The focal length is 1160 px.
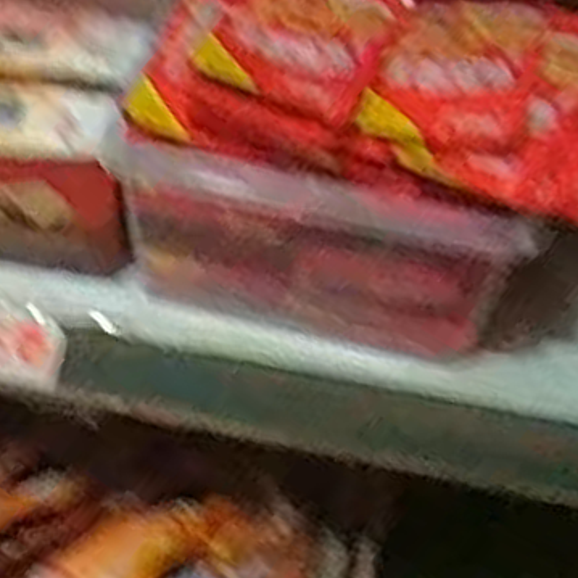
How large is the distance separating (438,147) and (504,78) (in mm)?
49

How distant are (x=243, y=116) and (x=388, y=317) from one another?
4.76 inches

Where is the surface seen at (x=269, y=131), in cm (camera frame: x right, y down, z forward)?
(-0.8, -6.2, 46.6)

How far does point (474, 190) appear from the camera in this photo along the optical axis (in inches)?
18.14

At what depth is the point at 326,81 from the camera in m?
0.480

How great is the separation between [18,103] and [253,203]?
14.5cm

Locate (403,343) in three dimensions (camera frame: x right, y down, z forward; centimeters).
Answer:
(5.2, 2.6, 54.3)

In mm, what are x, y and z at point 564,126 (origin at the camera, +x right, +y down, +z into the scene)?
(107, -63, 479)

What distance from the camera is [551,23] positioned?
52.1cm

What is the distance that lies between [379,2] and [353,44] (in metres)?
0.031

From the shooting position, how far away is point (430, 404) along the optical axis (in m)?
0.510

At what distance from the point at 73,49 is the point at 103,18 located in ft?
0.090

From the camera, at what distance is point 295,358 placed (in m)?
0.517

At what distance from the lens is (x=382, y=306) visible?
1.720ft

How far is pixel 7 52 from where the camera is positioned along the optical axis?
22.08 inches

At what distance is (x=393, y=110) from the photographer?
0.475 metres

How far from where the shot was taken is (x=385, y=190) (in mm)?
465

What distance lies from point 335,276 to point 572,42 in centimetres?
13.8
